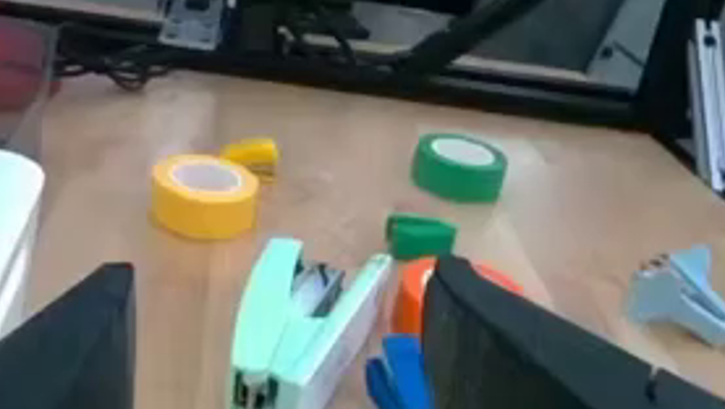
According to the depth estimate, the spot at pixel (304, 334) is 359 millimetres from the camera.
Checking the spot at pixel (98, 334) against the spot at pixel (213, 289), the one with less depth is the spot at pixel (98, 334).
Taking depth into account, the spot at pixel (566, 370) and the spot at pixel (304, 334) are 285 millimetres apart.
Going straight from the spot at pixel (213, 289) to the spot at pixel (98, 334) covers 349 millimetres.
